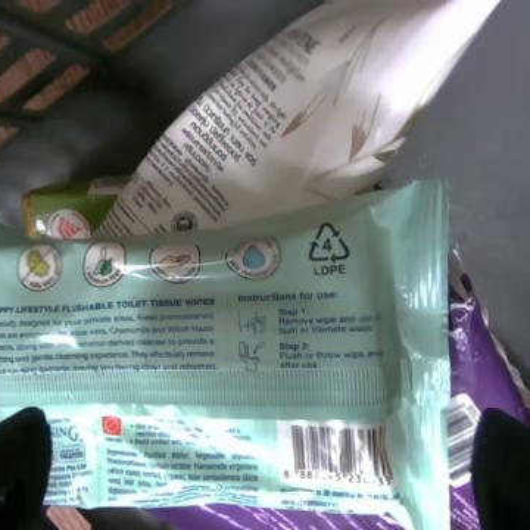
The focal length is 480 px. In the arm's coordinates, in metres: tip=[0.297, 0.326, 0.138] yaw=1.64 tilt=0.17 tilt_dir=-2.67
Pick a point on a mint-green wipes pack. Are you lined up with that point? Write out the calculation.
Mint-green wipes pack: pixel (223, 339)
Spot straight below the gripper: (255, 387)
Gap right in the picture ≈ -0.008 m
Gap up in the picture ≈ 0.011 m
Picture right, in the arm's axes = (cos(yaw), sin(yaw)) = (cos(1.64), sin(1.64)) = (-0.069, 0.998)
Picture up, in the arm's axes = (-sin(yaw), cos(yaw)) = (-0.998, -0.069)
Move = gap right × picture right + gap up × picture up = -0.008 × (-0.069, 0.998) + 0.011 × (-0.998, -0.069) = (-0.010, -0.009) m
Target = tip + move = (0.297, 0.326) + (-0.010, -0.009) = (0.287, 0.317) m
Length of the move = √((-0.010)² + (-0.009)²) = 0.013 m
Lined up (within 0.02 m)? 0.013 < 0.02, so yes
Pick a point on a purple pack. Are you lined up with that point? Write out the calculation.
Purple pack: pixel (488, 368)
Spot straight below the gripper: (255, 387)
Gap right in the picture ≈ 0.060 m
Gap up in the picture ≈ -0.001 m
Picture right, in the arm's axes = (cos(yaw), sin(yaw)) = (cos(1.64), sin(1.64)) = (-0.069, 0.998)
Picture up, in the arm's axes = (-sin(yaw), cos(yaw)) = (-0.998, -0.069)
Move = gap right × picture right + gap up × picture up = 0.060 × (-0.069, 0.998) + (-0.001) × (-0.998, -0.069) = (-0.003, 0.060) m
Target = tip + move = (0.297, 0.326) + (-0.003, 0.060) = (0.294, 0.386) m
Length of the move = √((-0.003)² + 0.060²) = 0.060 m
Lined up (within 0.02 m)? 0.060 ≥ 0.02, so no
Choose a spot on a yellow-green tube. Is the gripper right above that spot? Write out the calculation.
Yellow-green tube: pixel (68, 214)
Spot straight below the gripper: (255, 387)
Gap right in the picture ≈ -0.071 m
Gap up in the picture ≈ 0.028 m
Picture right, in the arm's axes = (cos(yaw), sin(yaw)) = (cos(1.64), sin(1.64)) = (-0.069, 0.998)
Picture up, in the arm's axes = (-sin(yaw), cos(yaw)) = (-0.998, -0.069)
Move = gap right × picture right + gap up × picture up = -0.071 × (-0.069, 0.998) + 0.028 × (-0.998, -0.069) = (-0.023, -0.073) m
Target = tip + move = (0.297, 0.326) + (-0.023, -0.073) = (0.274, 0.253) m
Length of the move = √((-0.023)² + (-0.073)²) = 0.077 m
Lined up (within 0.02 m)? 0.077 ≥ 0.02, so no
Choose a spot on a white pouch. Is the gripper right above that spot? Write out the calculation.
White pouch: pixel (281, 118)
Spot straight below the gripper: (255, 387)
Gap right in the picture ≈ 0.004 m
Gap up in the picture ≈ 0.061 m
Picture right, in the arm's axes = (cos(yaw), sin(yaw)) = (cos(1.64), sin(1.64)) = (-0.069, 0.998)
Picture up, in the arm's axes = (-sin(yaw), cos(yaw)) = (-0.998, -0.069)
Move = gap right × picture right + gap up × picture up = 0.004 × (-0.069, 0.998) + 0.061 × (-0.998, -0.069) = (-0.061, 0.000) m
Target = tip + move = (0.297, 0.326) + (-0.061, 0.000) = (0.236, 0.326) m
Length of the move = √((-0.061)² + 0.000²) = 0.061 m
Lined up (within 0.02 m)? 0.061 ≥ 0.02, so no
